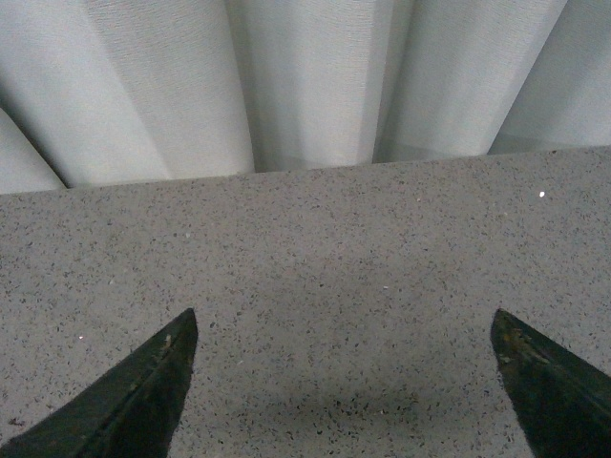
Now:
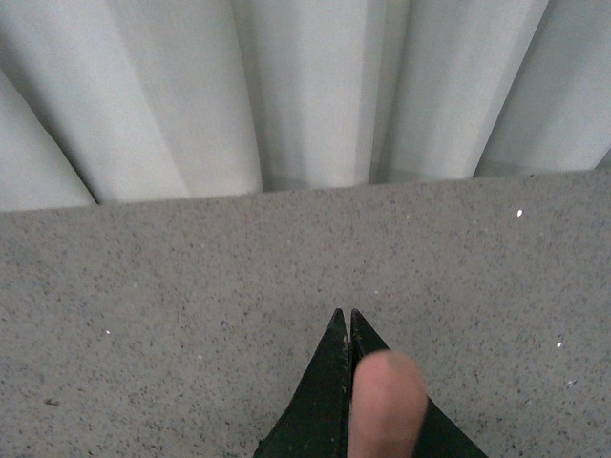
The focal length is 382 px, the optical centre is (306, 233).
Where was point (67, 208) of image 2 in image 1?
[31, 193]
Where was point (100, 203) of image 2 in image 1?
[70, 187]
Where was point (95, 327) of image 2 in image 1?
[67, 332]
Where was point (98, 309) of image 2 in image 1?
[70, 311]
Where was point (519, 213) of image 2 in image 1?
[542, 194]
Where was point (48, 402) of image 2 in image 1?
[12, 422]
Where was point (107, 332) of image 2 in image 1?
[80, 338]
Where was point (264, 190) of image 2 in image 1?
[257, 170]
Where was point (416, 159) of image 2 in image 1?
[426, 134]
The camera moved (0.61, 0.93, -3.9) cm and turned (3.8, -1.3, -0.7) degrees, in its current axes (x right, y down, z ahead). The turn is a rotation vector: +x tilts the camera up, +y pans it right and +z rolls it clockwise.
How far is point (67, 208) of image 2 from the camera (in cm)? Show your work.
Match in image 1: (31, 193)
Lens distortion: small
Without the rotation = (31, 193) rotated by (-3.8, 1.3, 0.7) degrees = (46, 216)
Shift in x = 46 - 67 = -21 px
Pixels from centre = 46 - 306 = -260 px
Depth = (focal length * move right - pixels from centre * move ahead) / shift = (382 * 0.61 - (-260) * (-3.9)) / (-21) = (233.02 - 1014) / (-21) = -780.98 / (-21) = 37.2 cm
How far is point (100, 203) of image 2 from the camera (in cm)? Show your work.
Match in image 1: (70, 187)
Lens distortion: small
Without the rotation = (70, 187) rotated by (-3.8, 1.3, 0.7) degrees = (84, 210)
Shift in x = 84 - 100 = -16 px
Pixels from centre = 84 - 306 = -222 px
Depth = (focal length * move right - pixels from centre * move ahead) / shift = (382 * 0.61 - (-222) * (-3.9)) / (-16) = (233.02 - 865.8) / (-16) = -632.78 / (-16) = 39.5 cm
